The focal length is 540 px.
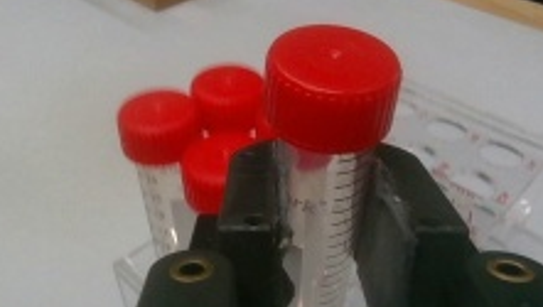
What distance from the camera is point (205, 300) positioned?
6.4 cm

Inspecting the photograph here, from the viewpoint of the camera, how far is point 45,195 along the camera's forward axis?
293 mm

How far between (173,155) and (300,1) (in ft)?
1.314

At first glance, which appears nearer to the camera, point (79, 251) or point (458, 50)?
point (79, 251)

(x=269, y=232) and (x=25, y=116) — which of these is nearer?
(x=269, y=232)

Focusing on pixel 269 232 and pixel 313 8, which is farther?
pixel 313 8

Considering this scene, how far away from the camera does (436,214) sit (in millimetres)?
76

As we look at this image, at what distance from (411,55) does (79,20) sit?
11.02 inches

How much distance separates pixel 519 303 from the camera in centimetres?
6.3

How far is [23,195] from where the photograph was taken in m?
0.293

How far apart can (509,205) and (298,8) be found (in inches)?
12.97

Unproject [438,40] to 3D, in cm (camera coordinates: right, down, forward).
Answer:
(13.4, -9.1, 42.9)

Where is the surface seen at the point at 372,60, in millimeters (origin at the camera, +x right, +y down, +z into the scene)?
(15, -14, 78)

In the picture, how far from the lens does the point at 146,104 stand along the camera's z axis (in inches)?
5.23

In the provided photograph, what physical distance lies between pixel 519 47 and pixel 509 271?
0.396 meters

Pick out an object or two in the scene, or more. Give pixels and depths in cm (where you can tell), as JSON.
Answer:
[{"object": "clear plastic rack", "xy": [477, 146]}, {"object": "red cap", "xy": [332, 87], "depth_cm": 7.3}]

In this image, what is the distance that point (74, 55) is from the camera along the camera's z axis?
0.414 meters

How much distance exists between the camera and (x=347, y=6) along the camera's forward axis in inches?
18.87
